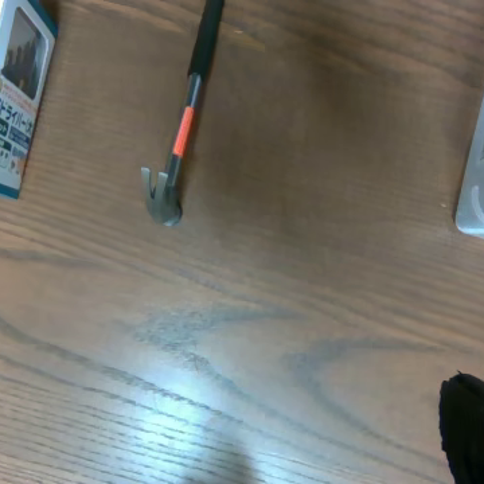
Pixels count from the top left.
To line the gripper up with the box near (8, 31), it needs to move 13.0 centimetres to the left.
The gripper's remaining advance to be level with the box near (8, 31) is 21.9 centimetres.
